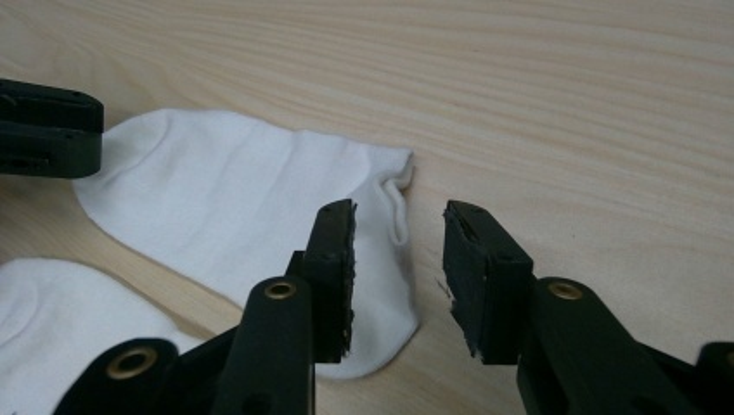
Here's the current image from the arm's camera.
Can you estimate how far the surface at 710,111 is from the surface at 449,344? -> Approximately 13.8 cm
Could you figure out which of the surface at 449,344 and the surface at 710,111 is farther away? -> The surface at 710,111
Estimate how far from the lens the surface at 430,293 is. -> Approximately 13.6 cm
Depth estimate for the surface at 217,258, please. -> Approximately 15.9 cm
